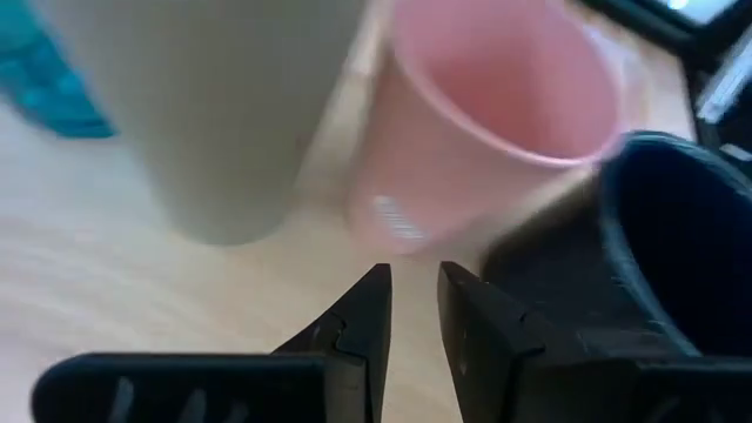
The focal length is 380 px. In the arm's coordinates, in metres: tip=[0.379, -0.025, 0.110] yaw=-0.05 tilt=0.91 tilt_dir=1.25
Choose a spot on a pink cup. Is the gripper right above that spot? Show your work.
Pink cup: pixel (495, 115)
Going straight down, the gripper lands at: (350, 333)
Offset right in the image: about 0.041 m
Offset up in the image: about 0.078 m
Image right, in the arm's axes = (cos(yaw), sin(yaw)) = (cos(-0.05), sin(-0.05)) = (0.999, -0.050)
Image up, in the arm's axes = (-sin(yaw), cos(yaw)) = (0.050, 0.999)
Move = offset right * image right + offset up * image up = 0.041 * (0.999, -0.050) + 0.078 * (0.050, 0.999) = (0.045, 0.076) m
Target = tip + move = (0.379, -0.025) + (0.045, 0.076) = (0.424, 0.051) m
Distance to move = sqrt(0.045^2 + 0.076^2) = 0.088 m
Lined up (within 0.02 m)? 0.088 >= 0.02, so no
